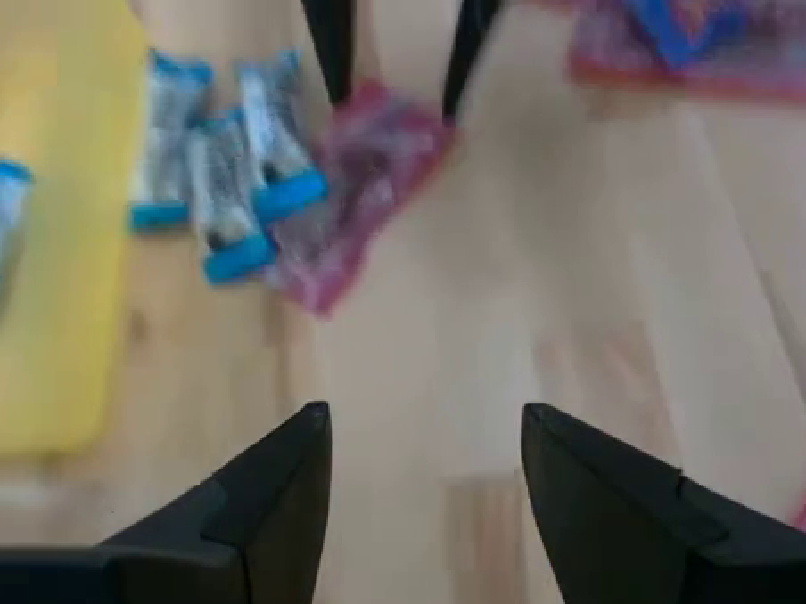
1. Measured horizontally, which is nearer the left border of the photo: the red-pink candy pack near (x=384, y=143) or the candy packet near (x=179, y=79)?
the candy packet
2. Would a robot that believes the candy packet near (x=179, y=79) is further right than the red-pink candy pack near (x=384, y=143) in this view be mistaken?
yes
